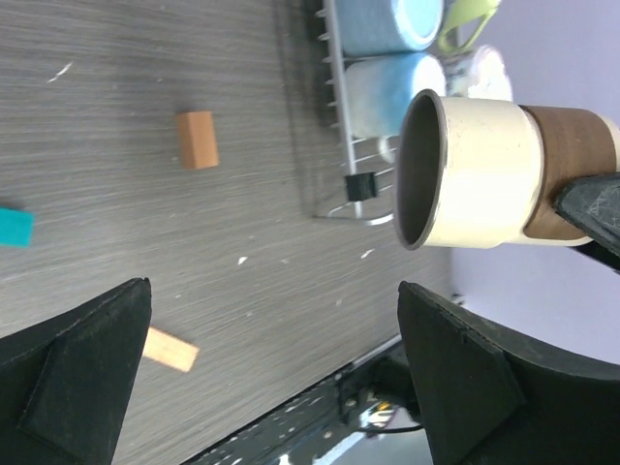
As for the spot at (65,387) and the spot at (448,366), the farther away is the spot at (448,366).
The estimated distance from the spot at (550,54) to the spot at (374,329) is 21 inches.
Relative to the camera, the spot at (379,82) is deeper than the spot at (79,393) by 14 inches.
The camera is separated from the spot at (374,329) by 26 inches.
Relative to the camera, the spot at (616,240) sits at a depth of 7 inches.
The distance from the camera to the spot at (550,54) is 28 inches.
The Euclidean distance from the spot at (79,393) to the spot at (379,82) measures 17 inches.
